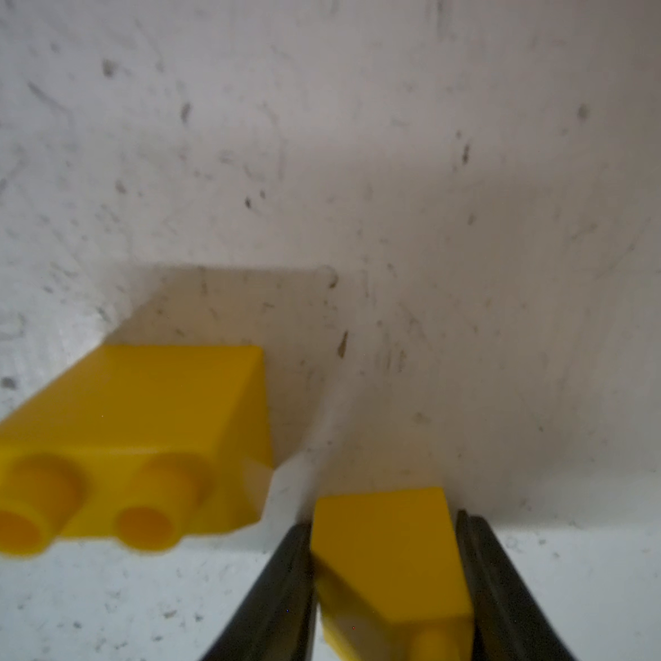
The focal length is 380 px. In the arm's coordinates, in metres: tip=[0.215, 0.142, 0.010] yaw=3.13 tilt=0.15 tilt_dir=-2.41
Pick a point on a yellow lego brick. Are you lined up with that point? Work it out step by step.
Yellow lego brick: pixel (398, 617)
Where the gripper would land: (384, 546)
Gap right in the image ~ 0.000 m
Gap up in the image ~ 0.010 m (measured parallel to the ground, though from here the point appears below the landing spot)
Image right, in the arm's axes = (cos(yaw), sin(yaw)) = (cos(3.13), sin(3.13)) = (-1.000, 0.012)
Image up, in the arm's axes = (-sin(yaw), cos(yaw)) = (-0.012, -1.000)
Move = gap right * image right + gap up * image up = 0.000 * (-1.000, 0.012) + 0.010 * (-0.012, -1.000) = (0.000, -0.010) m
New position = tip + move = (0.215, 0.142) + (0.000, -0.010) = (0.215, 0.132) m
Length of the move = sqrt(0.000**2 + (-0.010)**2) = 0.010 m
Lined up (within 0.02 m)? 0.010 < 0.02, so yes
